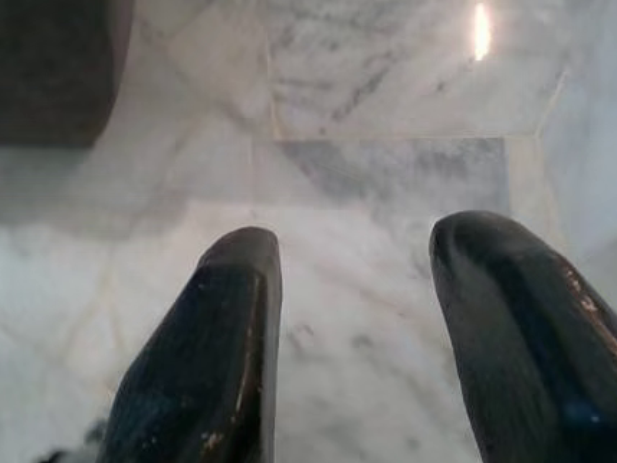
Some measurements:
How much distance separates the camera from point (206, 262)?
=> 78 mm
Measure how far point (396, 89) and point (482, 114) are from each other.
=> 115 mm
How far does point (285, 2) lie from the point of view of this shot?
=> 714 mm
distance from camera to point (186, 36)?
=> 687 mm
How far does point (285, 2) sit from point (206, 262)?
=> 697 mm
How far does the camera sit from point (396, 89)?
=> 724 mm
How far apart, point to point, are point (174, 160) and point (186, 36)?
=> 154 mm
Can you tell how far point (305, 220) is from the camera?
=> 683 mm
